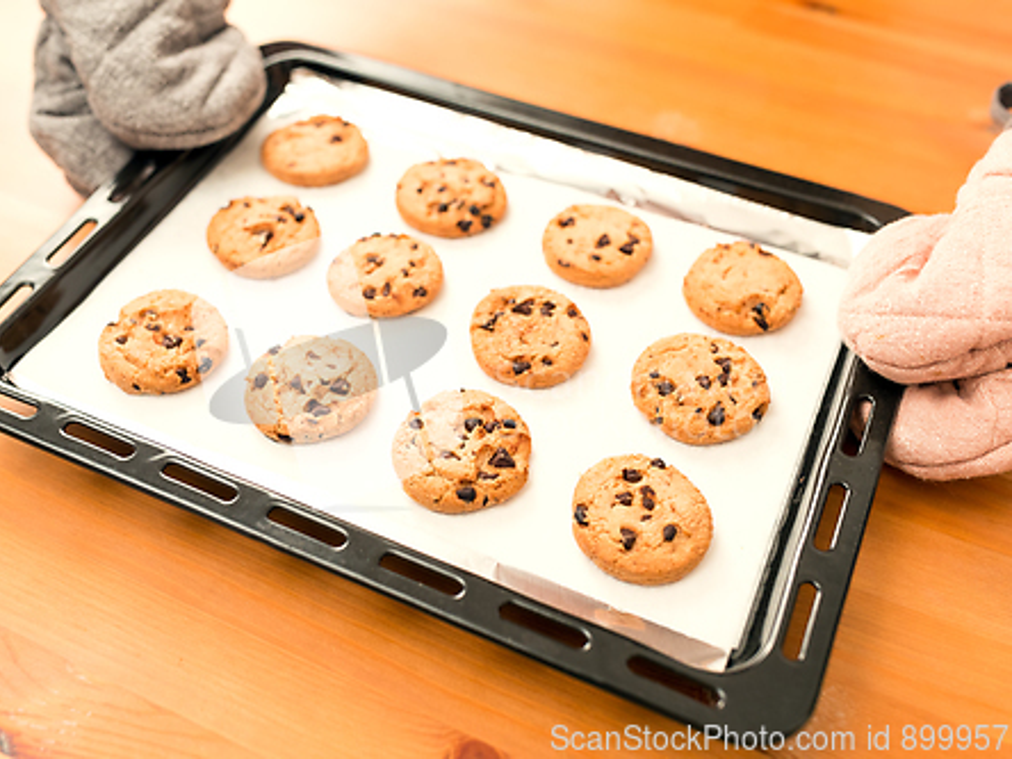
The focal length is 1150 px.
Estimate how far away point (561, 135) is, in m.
0.669
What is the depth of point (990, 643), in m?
0.505
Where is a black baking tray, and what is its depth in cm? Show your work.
Position in the image: (406, 570)
Opposite edges: (3, 283), (851, 550)
Size in pixels = √((851 - 3)² + (550 - 283)²) = 889 px
Real size ≈ 40.3 cm
Depth = focal length · real size / size in pixels = 1150 · 40.3 / 889 = 52.1 cm
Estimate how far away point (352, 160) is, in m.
0.673
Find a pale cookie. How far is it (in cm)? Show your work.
Position in the image: (641, 520)
Opposite edges: (577, 484), (703, 555)
Size in pixels = √((703 - 577)² + (555 - 484)²) = 145 px
Real size ≈ 6.5 cm
Depth = focal length · real size / size in pixels = 1150 · 6.5 / 145 = 51.6 cm
